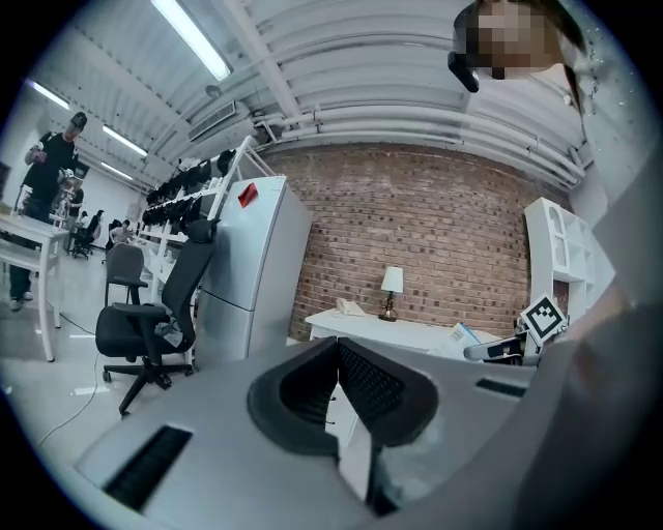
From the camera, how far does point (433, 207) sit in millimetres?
1195

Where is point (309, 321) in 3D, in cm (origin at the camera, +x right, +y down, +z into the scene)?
(-11.1, 27.1, 69.6)

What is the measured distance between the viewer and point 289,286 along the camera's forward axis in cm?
118.4

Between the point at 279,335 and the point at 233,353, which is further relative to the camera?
the point at 279,335

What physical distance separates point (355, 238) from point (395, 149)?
3.644 ft

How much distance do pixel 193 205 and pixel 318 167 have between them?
1.289m

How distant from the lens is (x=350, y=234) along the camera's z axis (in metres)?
1.342

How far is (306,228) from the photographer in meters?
1.301

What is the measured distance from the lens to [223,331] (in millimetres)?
804

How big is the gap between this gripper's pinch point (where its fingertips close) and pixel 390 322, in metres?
1.003

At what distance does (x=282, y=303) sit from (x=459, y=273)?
4.624ft

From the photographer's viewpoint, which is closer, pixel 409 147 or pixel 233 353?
pixel 233 353

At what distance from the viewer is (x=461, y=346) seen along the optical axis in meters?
0.237

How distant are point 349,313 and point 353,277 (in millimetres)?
363

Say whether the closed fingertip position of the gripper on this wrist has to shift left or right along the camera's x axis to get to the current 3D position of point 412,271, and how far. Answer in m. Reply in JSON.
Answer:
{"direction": "right", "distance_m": 0.622}

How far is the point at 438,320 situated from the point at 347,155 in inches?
71.53

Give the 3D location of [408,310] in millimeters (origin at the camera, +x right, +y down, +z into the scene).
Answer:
(583, 363, 1113)

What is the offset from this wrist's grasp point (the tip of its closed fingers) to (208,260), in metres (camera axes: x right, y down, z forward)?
(-0.655, -0.068, 0.578)

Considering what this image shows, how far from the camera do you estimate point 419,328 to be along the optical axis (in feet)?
2.899

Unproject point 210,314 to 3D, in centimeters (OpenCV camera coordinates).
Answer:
(-80.7, 33.7, 85.0)

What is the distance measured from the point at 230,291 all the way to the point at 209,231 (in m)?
0.371

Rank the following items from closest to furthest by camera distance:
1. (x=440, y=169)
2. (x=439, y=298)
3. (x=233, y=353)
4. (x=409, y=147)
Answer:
(x=233, y=353)
(x=439, y=298)
(x=440, y=169)
(x=409, y=147)

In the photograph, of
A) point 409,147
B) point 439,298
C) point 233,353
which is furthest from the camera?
point 409,147

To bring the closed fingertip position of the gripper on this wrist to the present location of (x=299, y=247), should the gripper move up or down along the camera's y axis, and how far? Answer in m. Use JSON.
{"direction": "up", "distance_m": 0.179}

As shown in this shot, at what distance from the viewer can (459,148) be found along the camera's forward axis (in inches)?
47.14

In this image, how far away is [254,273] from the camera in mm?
808

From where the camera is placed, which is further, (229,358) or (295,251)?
(295,251)
